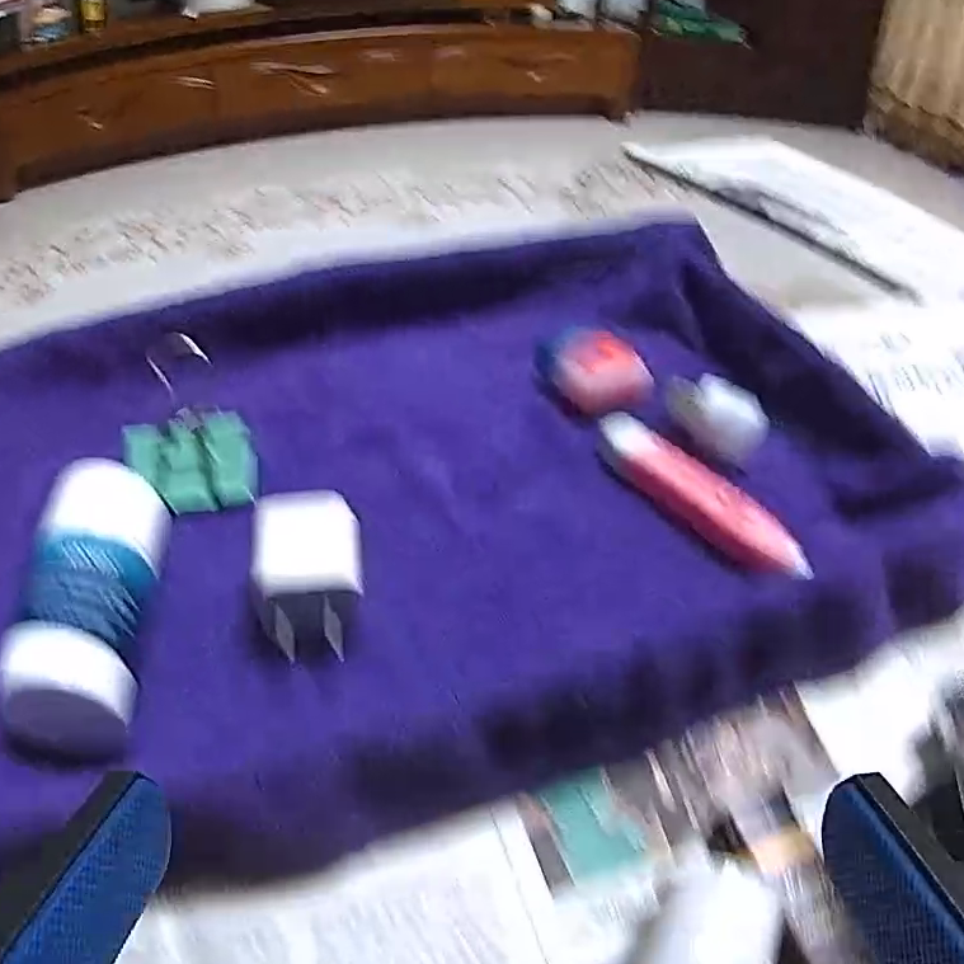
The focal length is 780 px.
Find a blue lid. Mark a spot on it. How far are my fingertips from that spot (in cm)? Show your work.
Where the fingertips would meet: pixel (495, 761), depth ≈ 13.1 cm
Blue lid: pixel (593, 367), depth ≈ 28.0 cm
Ahead = object depth - fingertip depth = 28.0 - 13.1 = 14.9 cm
Right of the fingertips ≈ 3.6 cm
Down from the fingertips ≈ -10.5 cm
Total distance = √(ahead² + right² + down²) = √(14.9² + 3.6² + (-10.5)²) = 18.6 cm
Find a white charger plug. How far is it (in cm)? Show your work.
Location: (307, 570)
Edges: (306, 493), (306, 653)
Size in the image = 653 - 493 = 160 px
True size ≈ 4.4 cm
Depth = focal length · true size / size in the image = 780 · 4.4 / 160 = 21.5 cm
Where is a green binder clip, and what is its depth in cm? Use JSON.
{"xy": [193, 462], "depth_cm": 24.0}
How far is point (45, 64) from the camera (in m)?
1.38
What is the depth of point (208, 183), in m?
1.55
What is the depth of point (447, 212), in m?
0.43
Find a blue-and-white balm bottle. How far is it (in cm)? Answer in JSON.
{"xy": [85, 583], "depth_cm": 17.9}
